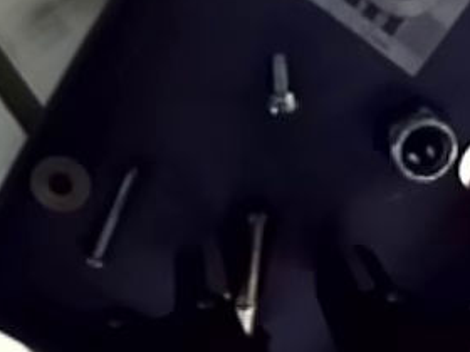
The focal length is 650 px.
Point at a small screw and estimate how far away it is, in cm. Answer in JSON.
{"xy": [282, 99], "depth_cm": 15.7}
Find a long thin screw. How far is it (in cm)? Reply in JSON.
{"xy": [94, 260], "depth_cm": 18.1}
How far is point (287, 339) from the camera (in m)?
0.198
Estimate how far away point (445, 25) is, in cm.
15.1
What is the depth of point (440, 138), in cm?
15.5
